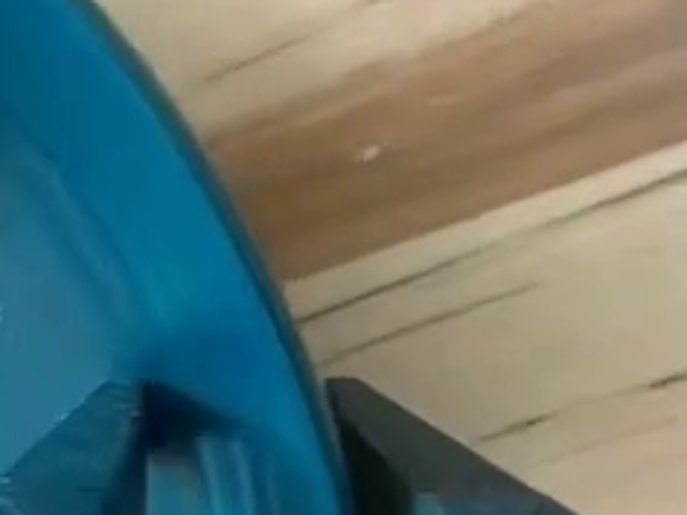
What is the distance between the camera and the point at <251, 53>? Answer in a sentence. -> In this image, the depth of the point at <251, 53> is roughly 4.0 inches.
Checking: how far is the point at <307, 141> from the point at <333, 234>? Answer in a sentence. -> The point at <333, 234> lies at a distance from the point at <307, 141> of about 0.4 inches.
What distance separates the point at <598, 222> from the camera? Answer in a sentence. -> Along the camera's viewing axis, the point at <598, 222> is 4.0 inches out.
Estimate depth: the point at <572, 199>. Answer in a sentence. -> Measured from the camera, the point at <572, 199> is 4.0 inches away.
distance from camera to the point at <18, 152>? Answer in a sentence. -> Along the camera's viewing axis, the point at <18, 152> is 4.0 inches out.
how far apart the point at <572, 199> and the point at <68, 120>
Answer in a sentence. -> As the crow flies, the point at <572, 199> to the point at <68, 120> is 2.0 inches.
